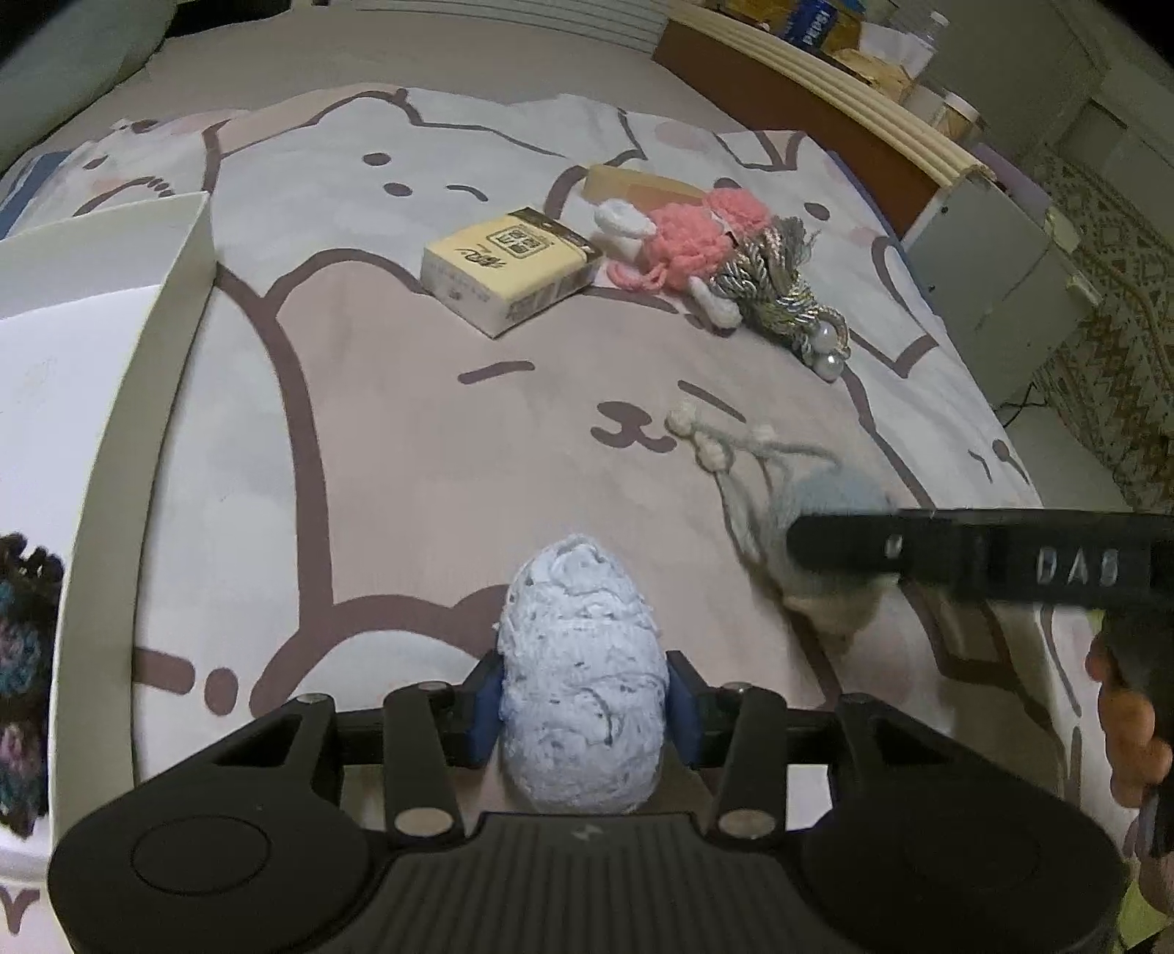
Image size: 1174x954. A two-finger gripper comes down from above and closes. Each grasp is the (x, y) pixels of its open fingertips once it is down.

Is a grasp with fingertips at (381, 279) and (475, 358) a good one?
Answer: No

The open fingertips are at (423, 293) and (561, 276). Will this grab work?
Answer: No

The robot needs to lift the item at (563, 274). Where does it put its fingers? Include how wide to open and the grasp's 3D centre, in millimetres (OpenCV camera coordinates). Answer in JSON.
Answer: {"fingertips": [[420, 261], [580, 303]], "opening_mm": 82, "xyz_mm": [-41, -122, 237]}

